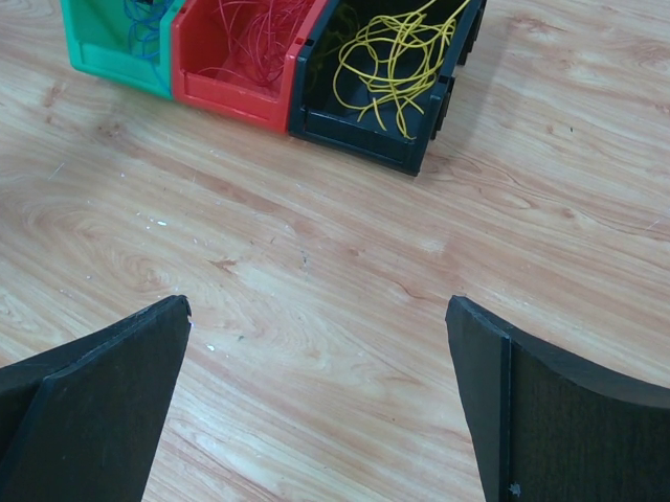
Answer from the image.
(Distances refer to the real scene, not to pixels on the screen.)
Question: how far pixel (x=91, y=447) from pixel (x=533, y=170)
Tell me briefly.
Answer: Close to 39.1 cm.

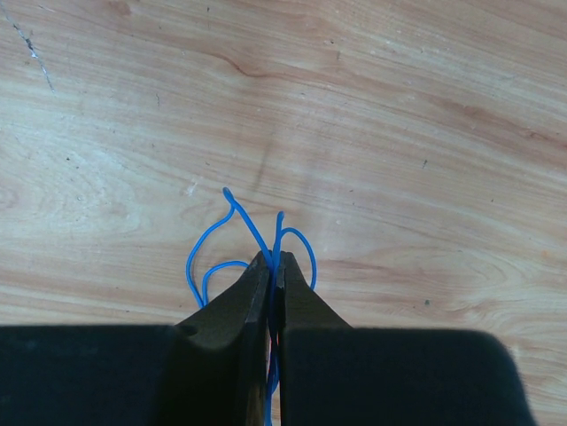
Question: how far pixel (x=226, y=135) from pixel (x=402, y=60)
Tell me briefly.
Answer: Close to 9.1 cm.

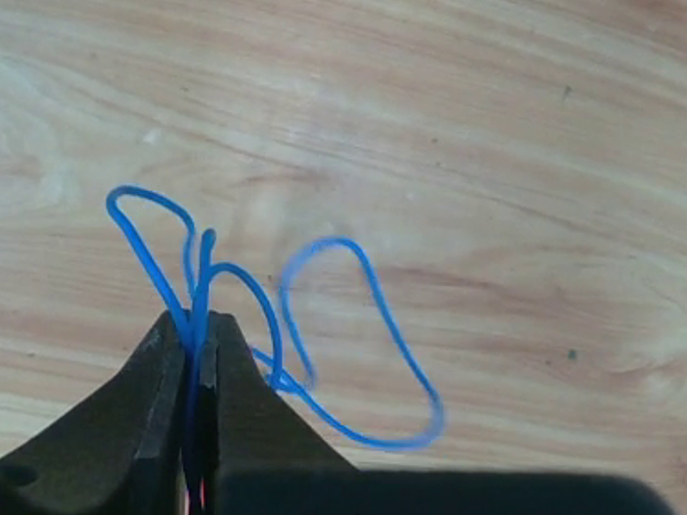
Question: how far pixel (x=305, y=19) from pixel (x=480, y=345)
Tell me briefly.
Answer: Close to 11.3 cm.

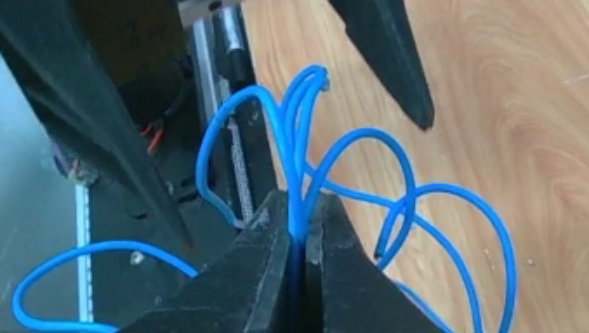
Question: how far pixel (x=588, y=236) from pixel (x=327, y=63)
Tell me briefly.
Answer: Close to 22.6 cm.

